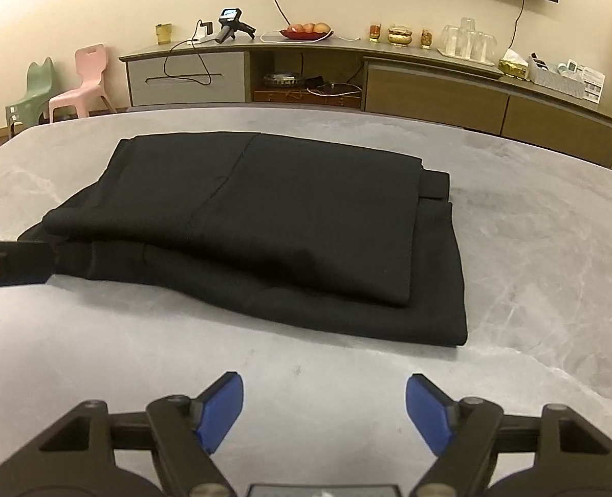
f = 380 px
Which is closer to the camera if you compare the point at (110, 338) and the point at (279, 72)? point at (110, 338)
How far away does the point at (581, 106) sit from the point where this was shot? (Unit: inches) 46.1
Where along the depth axis is the point at (587, 490), counting from the camera? (Unit: inches) 1.7
Is the point at (525, 63) less than 100 in away from where the picture was taken? True or false? true
8 in: is the point at (523, 160) farther than that from the camera? True or false? true
What's the camera depth reading for the point at (542, 305)? (Unit: inches) 9.2
